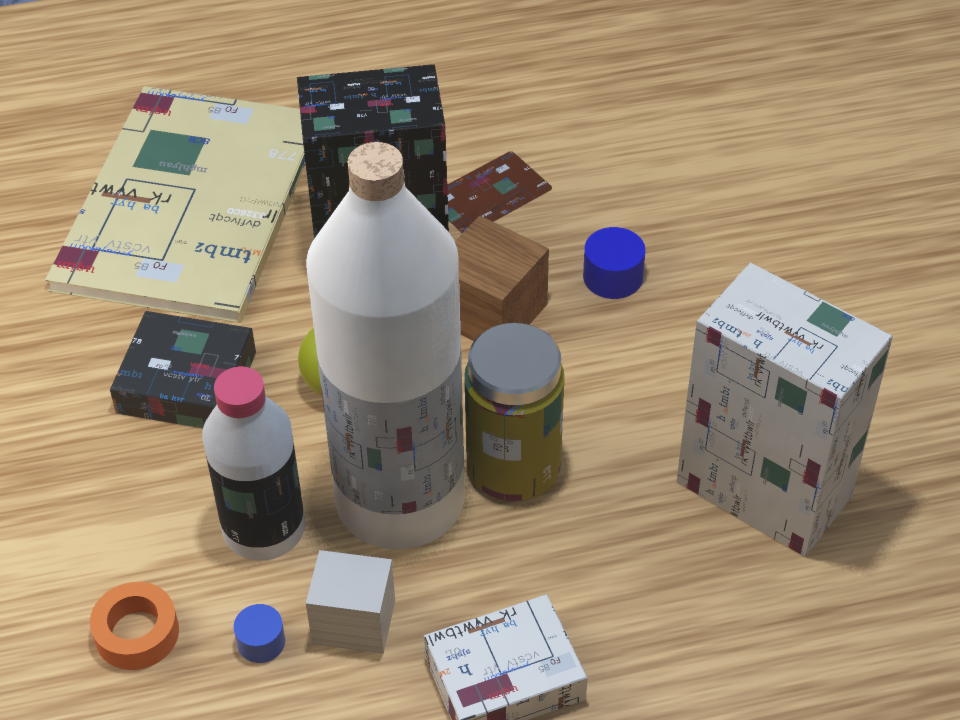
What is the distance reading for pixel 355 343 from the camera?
103.1 cm

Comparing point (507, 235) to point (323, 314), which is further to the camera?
point (507, 235)

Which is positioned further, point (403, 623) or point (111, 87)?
point (111, 87)

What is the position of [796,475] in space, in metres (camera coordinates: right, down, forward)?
(0.199, 0.073, 1.128)

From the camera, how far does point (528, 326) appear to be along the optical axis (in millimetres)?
1155

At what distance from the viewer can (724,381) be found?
111.3 cm

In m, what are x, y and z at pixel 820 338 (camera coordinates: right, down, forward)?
(0.205, -0.013, 1.082)

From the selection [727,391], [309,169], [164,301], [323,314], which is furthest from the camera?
[164,301]

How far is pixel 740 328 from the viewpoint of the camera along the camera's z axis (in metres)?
1.09

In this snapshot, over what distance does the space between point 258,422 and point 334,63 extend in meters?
0.50

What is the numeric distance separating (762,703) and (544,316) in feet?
1.13

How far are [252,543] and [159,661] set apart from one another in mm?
96

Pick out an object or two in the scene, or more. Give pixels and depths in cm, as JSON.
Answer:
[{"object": "box", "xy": [178, 367], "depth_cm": 125.3}, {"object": "bottle", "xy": [253, 468], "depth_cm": 110.6}]

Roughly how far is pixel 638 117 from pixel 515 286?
0.874ft

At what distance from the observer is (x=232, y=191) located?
4.548 feet

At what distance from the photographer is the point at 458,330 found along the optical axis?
3.517 feet

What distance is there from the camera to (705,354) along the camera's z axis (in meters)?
1.11

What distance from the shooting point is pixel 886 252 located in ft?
4.45
